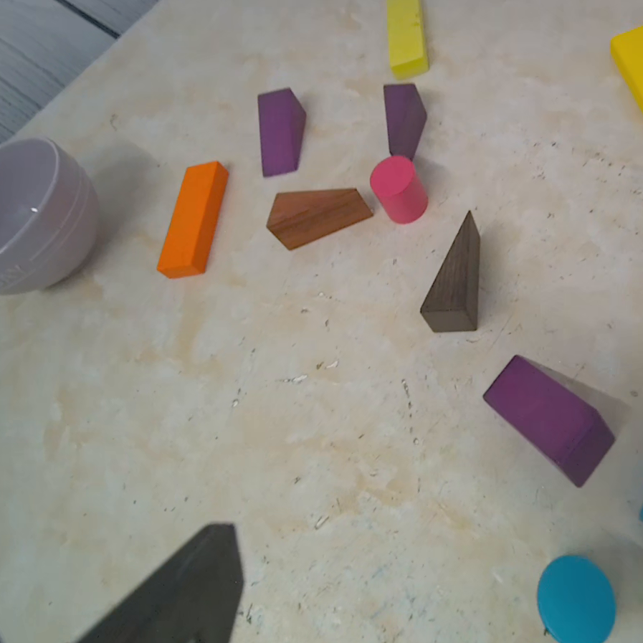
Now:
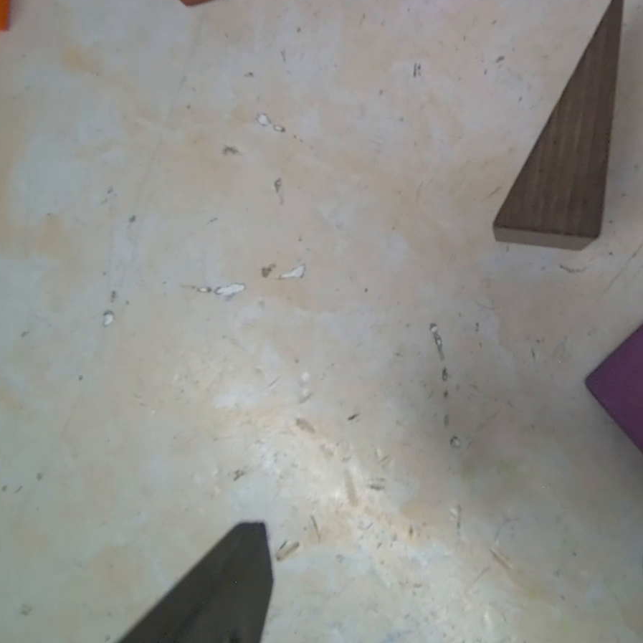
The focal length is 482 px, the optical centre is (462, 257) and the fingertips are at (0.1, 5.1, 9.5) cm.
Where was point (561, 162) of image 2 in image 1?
[447, 280]
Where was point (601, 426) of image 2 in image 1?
[494, 419]
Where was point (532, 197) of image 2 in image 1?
[434, 296]
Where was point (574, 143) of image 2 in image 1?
[452, 271]
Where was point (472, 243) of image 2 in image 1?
[422, 336]
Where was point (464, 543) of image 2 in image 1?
[422, 500]
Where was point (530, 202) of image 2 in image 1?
[434, 298]
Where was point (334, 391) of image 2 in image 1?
[351, 423]
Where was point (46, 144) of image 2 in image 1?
[215, 321]
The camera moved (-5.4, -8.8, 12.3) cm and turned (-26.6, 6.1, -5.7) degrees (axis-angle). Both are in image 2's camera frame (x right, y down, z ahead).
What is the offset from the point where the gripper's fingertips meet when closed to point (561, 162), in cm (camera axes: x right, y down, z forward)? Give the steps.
In image 1: (447, 280)
Lens distortion: small
Without the rotation = (447, 280) rotated by (26.6, -6.1, 5.7) degrees = (400, 38)
Shift in x = 400 - 561 = -161 px
Pixels from centre = 400 - 462 = -62 px
Depth = (focal length × move right - pixels from centre × move ahead) / shift = (482 × (-5.4) - (-62) × 12.3) / (-161) = (-2602.8 - (-762.6)) / (-161) = -1840.2 / (-161) = 11.4 cm
Right of the camera ≈ 2.3 cm
Down from the camera ≈ -2.1 cm
From the fingertips = (right, down, depth) - fingertips = (2.3, -2.1, 11.4) - (0.1, 5.1, 9.5) = (2.2, -7.2, 1.9) cm
If I closed now, would that point be between the fingertips? no
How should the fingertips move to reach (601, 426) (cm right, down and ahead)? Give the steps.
In image 1: (494, 419)
Lens distortion: small
Without the rotation = (494, 419) rotated by (26.6, -6.1, 5.7) degrees = (437, 189)
Shift in y = 189 - 426 = -237 px
Pixels from centre = 189 - 257 = -68 px
Depth = (focal length × move down - pixels from centre × move ahead) / shift = (482 × (-8.8) - (-68) × 12.3) / (-237) = (-4241.6 - (-836.4)) / (-237) = -3405.2 / (-237) = 14.4 cm
Right of the camera ≈ 4.1 cm
Down from the camera ≈ 4.7 cm
From the fingertips = (right, down, depth) - fingertips = (4.1, 4.7, 14.4) - (0.1, 5.1, 9.5) = (4.0, -0.4, 4.9) cm
If I closed now, would that point be between the fingertips? no
